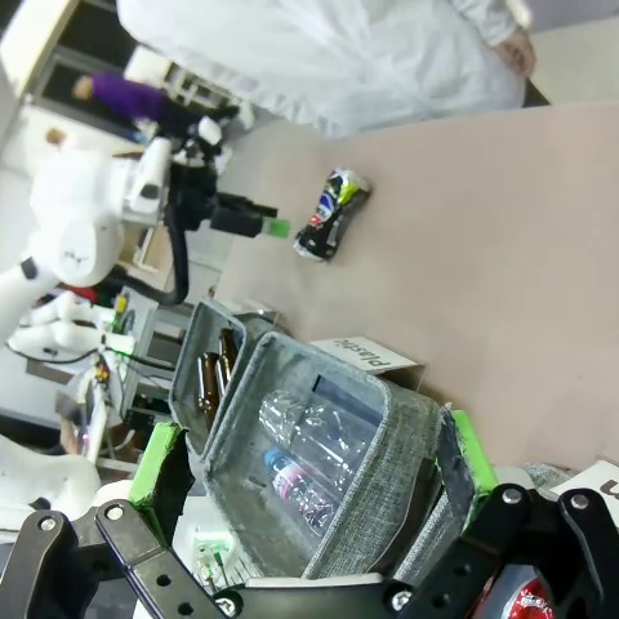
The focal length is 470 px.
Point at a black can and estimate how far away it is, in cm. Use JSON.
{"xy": [330, 214], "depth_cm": 63.6}
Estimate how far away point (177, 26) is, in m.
0.64
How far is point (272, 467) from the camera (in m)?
0.59
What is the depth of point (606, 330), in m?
0.30
